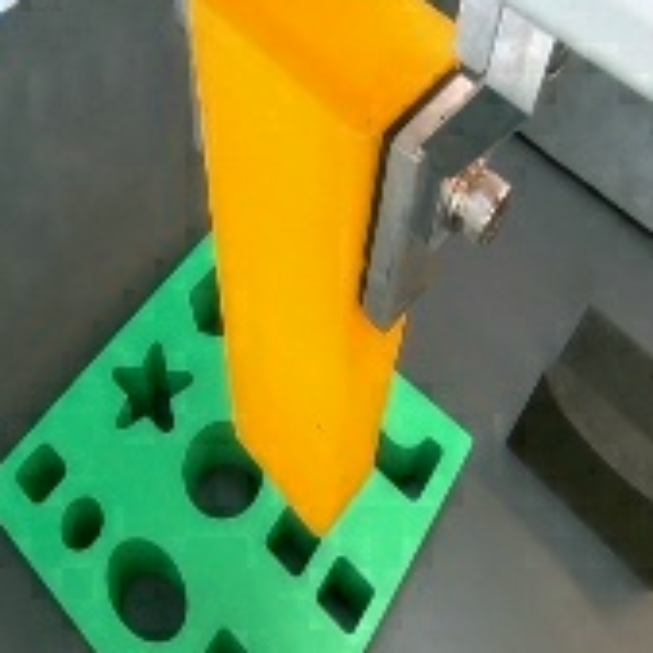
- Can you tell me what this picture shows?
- A long orange-yellow piece attached to a metal bracket hangs over a green board with variously shaped holes, on a dark grey surface with a dark block off to the right.
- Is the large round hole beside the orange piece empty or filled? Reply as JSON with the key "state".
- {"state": "empty"}
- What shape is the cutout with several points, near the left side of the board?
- A five-pointed star
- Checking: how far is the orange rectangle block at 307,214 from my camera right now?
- Roughly 14 cm.
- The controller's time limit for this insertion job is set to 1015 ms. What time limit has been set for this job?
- 1015 ms
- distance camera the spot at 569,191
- The spot at 569,191 sits about 61 cm away.
